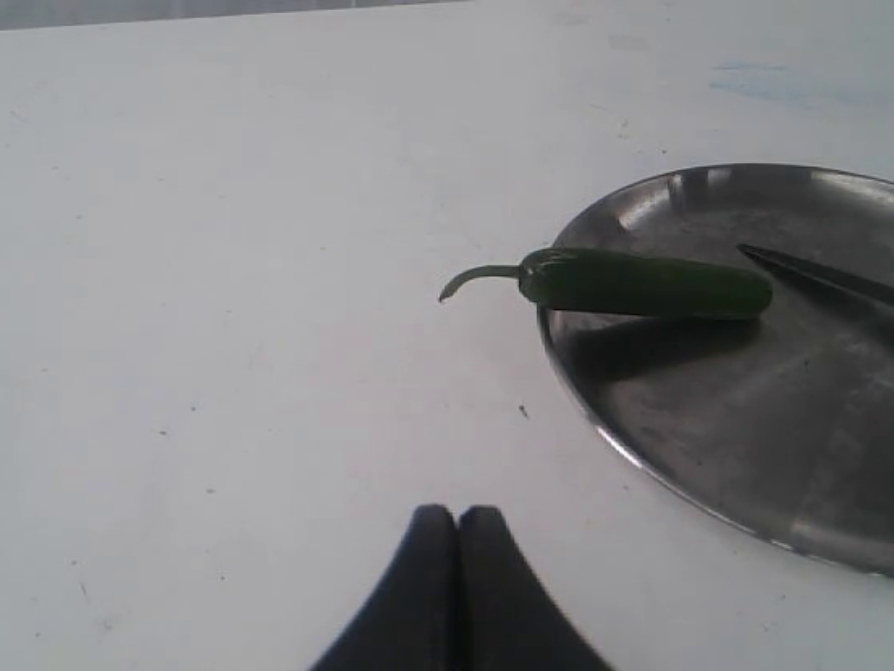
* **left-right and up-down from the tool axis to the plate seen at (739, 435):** 10.6 cm right, 6.0 cm down.
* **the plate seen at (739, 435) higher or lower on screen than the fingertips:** Higher.
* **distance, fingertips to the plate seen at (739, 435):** 20.3 cm.
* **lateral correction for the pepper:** Right.
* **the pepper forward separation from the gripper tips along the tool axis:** 21.1 cm.
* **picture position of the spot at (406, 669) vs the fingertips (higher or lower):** Lower.
